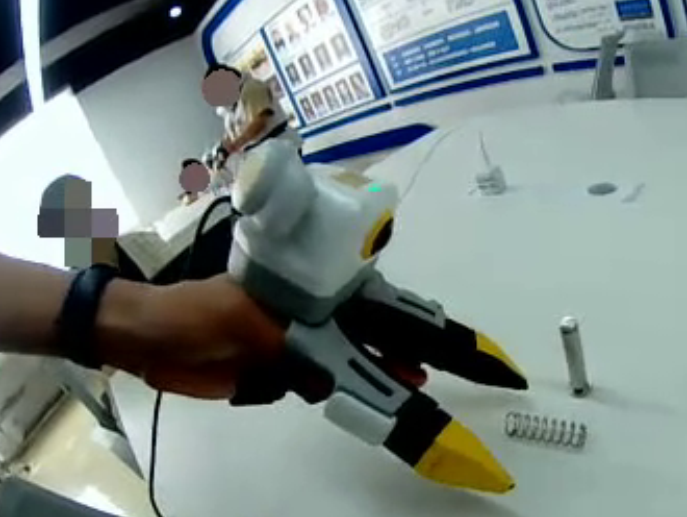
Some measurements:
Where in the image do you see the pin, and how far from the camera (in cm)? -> (577, 355), 23.1 cm
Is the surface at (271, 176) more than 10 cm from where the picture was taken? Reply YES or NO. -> YES.
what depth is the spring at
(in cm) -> It's 22.8 cm away.
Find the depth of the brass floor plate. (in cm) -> I don't see a brass floor plate.
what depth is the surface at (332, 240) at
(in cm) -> Depth: 18.9 cm.
